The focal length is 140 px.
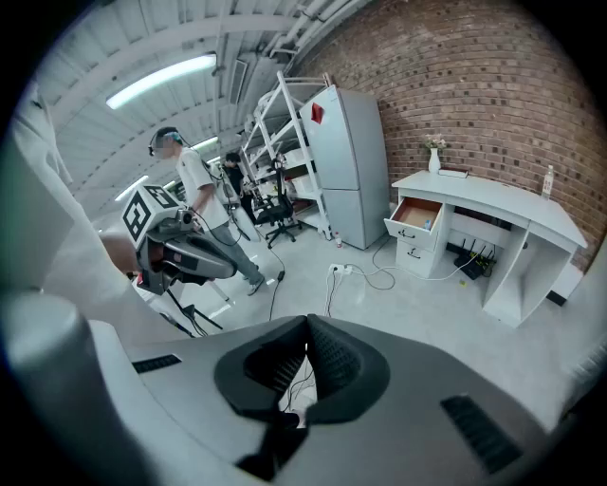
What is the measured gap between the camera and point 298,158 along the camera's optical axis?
1734 millimetres

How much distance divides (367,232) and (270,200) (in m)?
1.504

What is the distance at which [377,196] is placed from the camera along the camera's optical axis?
1445mm

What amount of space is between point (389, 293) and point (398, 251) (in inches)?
16.47

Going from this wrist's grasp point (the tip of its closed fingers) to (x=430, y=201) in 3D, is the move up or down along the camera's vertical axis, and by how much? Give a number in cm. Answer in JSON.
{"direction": "up", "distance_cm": 36.9}

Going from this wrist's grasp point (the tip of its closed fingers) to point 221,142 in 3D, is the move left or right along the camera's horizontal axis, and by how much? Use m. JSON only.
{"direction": "left", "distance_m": 2.803}

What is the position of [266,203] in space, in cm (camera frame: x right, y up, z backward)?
(-63.3, 63.7, -219.6)

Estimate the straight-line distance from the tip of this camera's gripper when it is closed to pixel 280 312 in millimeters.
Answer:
1343

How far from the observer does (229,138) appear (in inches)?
150.84

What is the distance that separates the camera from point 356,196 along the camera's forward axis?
129.7 centimetres

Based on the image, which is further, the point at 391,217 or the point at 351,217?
the point at 351,217

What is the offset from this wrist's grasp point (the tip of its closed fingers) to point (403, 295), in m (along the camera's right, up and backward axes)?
(0.827, -0.384, -0.924)

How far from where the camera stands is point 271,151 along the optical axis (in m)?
2.172

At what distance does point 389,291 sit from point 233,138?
18.981ft

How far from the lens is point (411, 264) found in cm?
115.2

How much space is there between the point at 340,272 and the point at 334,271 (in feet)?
0.248

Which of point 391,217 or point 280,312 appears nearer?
point 391,217

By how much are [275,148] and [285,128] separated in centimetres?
88.3

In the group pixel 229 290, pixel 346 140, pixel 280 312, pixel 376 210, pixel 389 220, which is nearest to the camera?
pixel 389 220

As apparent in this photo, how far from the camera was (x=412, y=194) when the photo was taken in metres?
0.855

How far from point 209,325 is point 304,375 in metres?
1.231

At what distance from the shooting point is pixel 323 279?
58.02 inches

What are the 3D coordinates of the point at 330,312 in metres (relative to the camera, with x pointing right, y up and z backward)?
(0.210, -0.589, -1.143)

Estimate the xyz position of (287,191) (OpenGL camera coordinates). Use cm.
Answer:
(-31.1, 90.8, -239.4)

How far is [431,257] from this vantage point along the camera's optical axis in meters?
0.942

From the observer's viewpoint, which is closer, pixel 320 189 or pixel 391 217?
pixel 391 217

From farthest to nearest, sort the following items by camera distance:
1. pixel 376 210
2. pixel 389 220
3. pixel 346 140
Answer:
1. pixel 376 210
2. pixel 346 140
3. pixel 389 220
